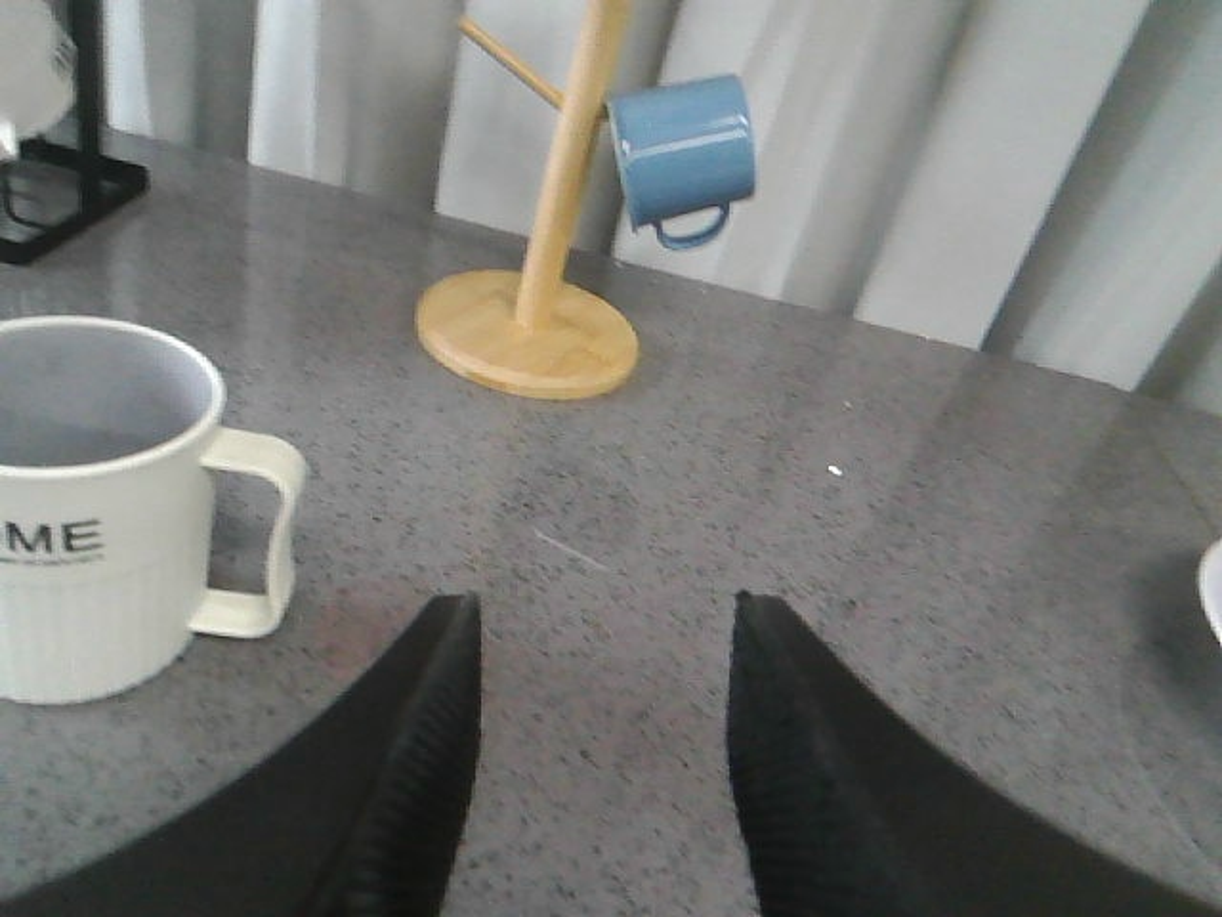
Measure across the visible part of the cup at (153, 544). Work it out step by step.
Actual size ~ 11.0 cm
Edge pixels: (153, 331), (153, 673)
Size in the image = 673 - 331 = 342 px
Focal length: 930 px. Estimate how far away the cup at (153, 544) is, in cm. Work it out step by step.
Depth = focal length * actual size / size in the image = 930 * 11.0 / 342 = 29.9 cm
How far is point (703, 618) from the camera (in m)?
0.393
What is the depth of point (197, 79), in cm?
66.8
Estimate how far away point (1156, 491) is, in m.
0.586
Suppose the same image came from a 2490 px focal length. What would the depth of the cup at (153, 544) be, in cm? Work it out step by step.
Depth = focal length * actual size / size in the image = 2490 * 11.0 / 342 = 80.1 cm
